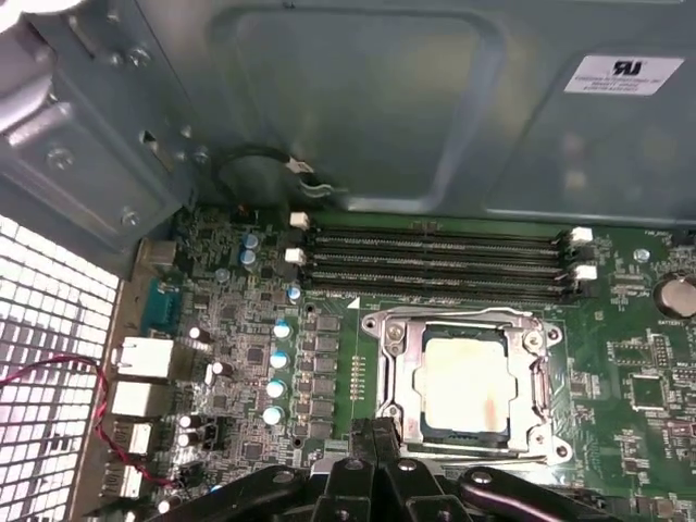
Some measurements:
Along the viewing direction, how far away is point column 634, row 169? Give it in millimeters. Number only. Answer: 188
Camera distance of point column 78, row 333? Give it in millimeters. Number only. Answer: 169
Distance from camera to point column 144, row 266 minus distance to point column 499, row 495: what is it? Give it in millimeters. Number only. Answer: 111
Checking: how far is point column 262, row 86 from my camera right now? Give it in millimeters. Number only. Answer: 156
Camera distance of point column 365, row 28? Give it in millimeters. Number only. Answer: 128
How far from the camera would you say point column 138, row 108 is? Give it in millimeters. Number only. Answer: 149
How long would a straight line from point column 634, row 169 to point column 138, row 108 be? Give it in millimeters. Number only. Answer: 204
